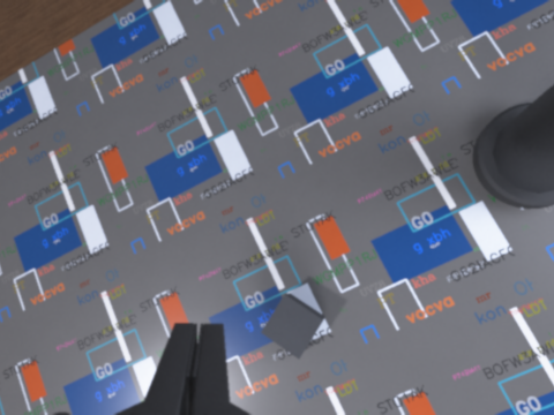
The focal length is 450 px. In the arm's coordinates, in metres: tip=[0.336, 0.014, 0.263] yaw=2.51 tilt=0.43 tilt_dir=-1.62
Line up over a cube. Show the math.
Cube: pixel (293, 325)
Where the gripper would land: (296, 303)
Error right in the picture ≈ -0.002 m
Error up in the picture ≈ -0.019 m
Picture right, in the arm's axes = (cos(yaw), sin(yaw)) = (cos(2.51), sin(2.51)) = (-0.807, 0.590)
Picture up, in the arm's axes = (-sin(yaw), cos(yaw)) = (-0.590, -0.807)
Move = error right · picture right + error up · picture up = -0.002 · (-0.807, 0.590) + (-0.019) · (-0.590, -0.807) = (0.013, 0.014) m
New position = tip + move = (0.336, 0.014) + (0.013, 0.014) = (0.349, 0.028) m
Length of the move = √(0.013² + 0.014²) = 0.019 m
Already lined up (within 0.02 m)? 0.019 < 0.02, so yes
